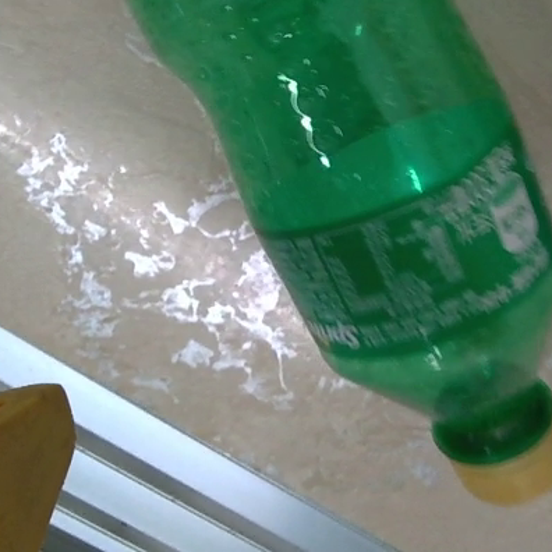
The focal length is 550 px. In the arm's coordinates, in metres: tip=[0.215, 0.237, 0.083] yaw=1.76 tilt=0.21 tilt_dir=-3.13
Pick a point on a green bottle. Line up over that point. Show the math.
Green bottle: pixel (297, 2)
Spot straight below the gripper: (332, 264)
Gap right in the image: about -0.006 m
Gap up in the image: about 0.068 m
Image right, in the arm's axes = (cos(yaw), sin(yaw)) = (cos(1.76), sin(1.76)) = (-0.188, 0.982)
Image up, in the arm's axes = (-sin(yaw), cos(yaw)) = (-0.982, -0.188)
Move = gap right * image right + gap up * image up = -0.006 * (-0.188, 0.982) + 0.068 * (-0.982, -0.188) = (-0.066, -0.019) m
Goal = tip + move = (0.215, 0.237) + (-0.066, -0.019) = (0.149, 0.218) m
Distance to move = sqrt((-0.066)^2 + (-0.019)^2) = 0.069 m
Lined up before the move (within 0.02 m)? 0.069 >= 0.02, so no
